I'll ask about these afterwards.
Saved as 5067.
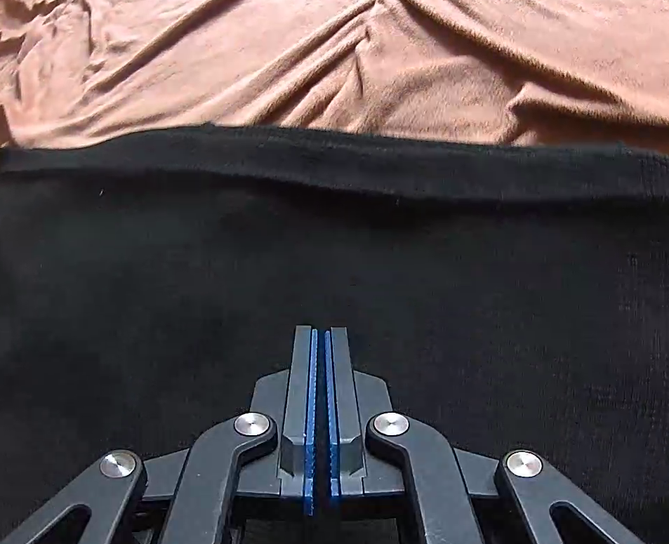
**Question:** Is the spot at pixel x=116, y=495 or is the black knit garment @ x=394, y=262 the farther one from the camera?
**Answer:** The black knit garment @ x=394, y=262.

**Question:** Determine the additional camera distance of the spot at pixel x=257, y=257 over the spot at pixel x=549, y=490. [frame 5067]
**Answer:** 11.8cm.

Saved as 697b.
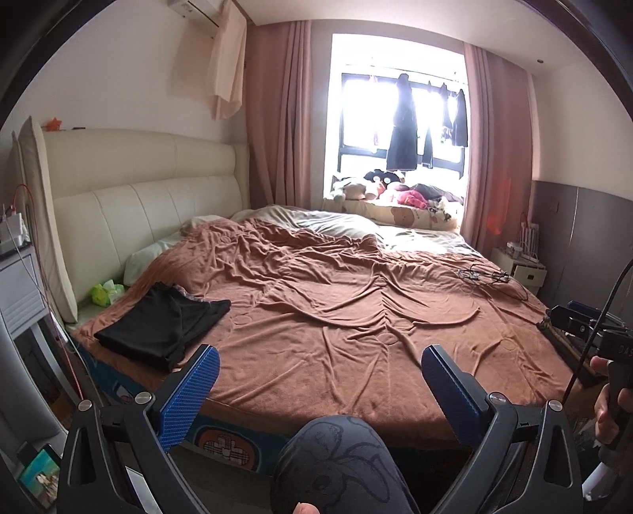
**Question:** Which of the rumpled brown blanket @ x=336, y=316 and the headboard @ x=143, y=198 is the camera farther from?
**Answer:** The headboard.

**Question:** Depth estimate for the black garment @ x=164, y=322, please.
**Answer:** 52.2cm.

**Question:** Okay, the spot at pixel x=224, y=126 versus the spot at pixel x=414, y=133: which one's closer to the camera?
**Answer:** The spot at pixel x=224, y=126.

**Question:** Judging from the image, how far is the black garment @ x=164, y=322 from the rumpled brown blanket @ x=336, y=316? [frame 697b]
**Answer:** 46.4cm.

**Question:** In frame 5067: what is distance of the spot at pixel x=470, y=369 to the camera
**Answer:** 15.5cm.

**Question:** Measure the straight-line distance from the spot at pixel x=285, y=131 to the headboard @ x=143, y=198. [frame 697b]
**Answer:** 133.1cm.

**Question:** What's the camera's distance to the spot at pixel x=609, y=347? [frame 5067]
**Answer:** 14.8cm.

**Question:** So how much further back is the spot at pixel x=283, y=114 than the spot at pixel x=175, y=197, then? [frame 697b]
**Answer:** 59.5cm.

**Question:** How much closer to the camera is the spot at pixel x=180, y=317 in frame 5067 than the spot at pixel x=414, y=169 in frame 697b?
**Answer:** 196.0cm.

